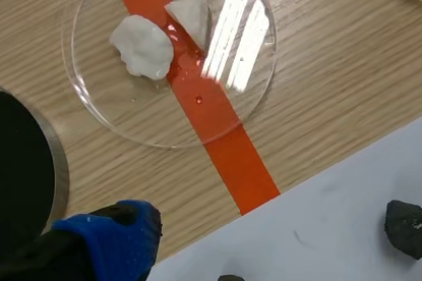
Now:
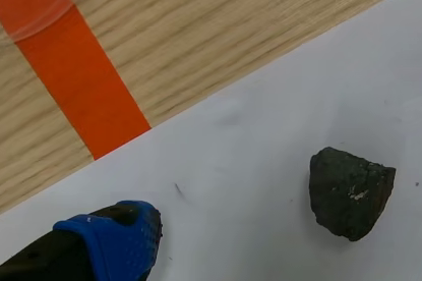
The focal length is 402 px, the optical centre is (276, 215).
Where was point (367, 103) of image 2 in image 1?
[413, 175]
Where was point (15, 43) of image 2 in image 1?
[203, 145]
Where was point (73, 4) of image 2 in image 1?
[240, 123]
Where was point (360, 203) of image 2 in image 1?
[420, 231]
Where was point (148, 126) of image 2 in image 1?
[279, 193]
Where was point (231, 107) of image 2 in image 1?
[331, 180]
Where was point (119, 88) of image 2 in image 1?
[262, 169]
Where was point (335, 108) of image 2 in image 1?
[394, 179]
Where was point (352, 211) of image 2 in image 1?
[415, 236]
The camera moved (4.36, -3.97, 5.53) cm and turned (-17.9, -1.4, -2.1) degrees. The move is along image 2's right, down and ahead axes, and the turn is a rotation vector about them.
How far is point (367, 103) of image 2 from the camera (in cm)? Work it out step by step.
Match in image 1: (413, 175)
Lens distortion: small
Without the rotation = (413, 175) rotated by (17.9, 1.4, 2.1) degrees = (440, 44)
Shift in x = 440 - 367 = 73 px
Pixels from centre = 440 - 276 = 164 px
Depth = (focal length * move right - pixels from centre * move ahead) / shift = (402 * 4.36 - 164 * 5.53) / 73 = (1752.72 - 906.92) / 73 = 845.8 / 73 = 11.6 cm
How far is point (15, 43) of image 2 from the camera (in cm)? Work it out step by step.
Match in image 1: (203, 145)
Lens distortion: small
Without the rotation = (203, 145) rotated by (17.9, 1.4, 2.1) degrees = (211, 1)
Shift in x = 211 - 15 = 196 px
Pixels from centre = 211 - 276 = -65 px
Depth = (focal length * move right - pixels from centre * move ahead) / shift = (402 * 4.36 - (-65) * 5.53) / 196 = (1752.72 - (-359.45)) / 196 = 2112.17 / 196 = 10.8 cm
